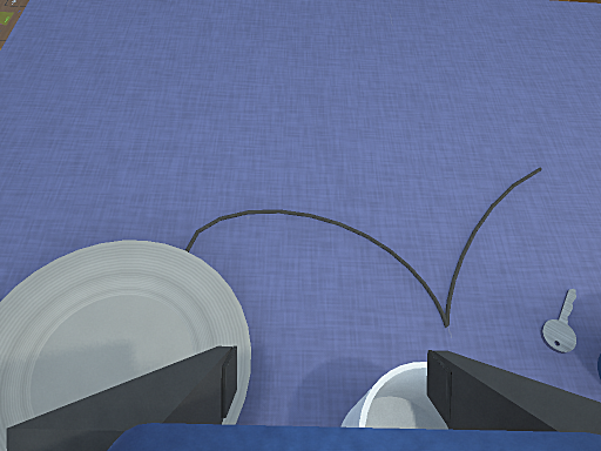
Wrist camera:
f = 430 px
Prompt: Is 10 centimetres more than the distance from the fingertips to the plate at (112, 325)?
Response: no

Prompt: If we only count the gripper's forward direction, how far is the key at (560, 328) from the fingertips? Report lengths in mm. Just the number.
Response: 174

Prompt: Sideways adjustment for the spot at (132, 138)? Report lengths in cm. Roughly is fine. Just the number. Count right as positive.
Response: -17

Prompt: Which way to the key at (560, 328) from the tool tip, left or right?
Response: right

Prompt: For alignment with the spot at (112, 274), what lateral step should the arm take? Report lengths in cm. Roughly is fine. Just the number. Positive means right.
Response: -15

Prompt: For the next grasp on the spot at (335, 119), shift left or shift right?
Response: right

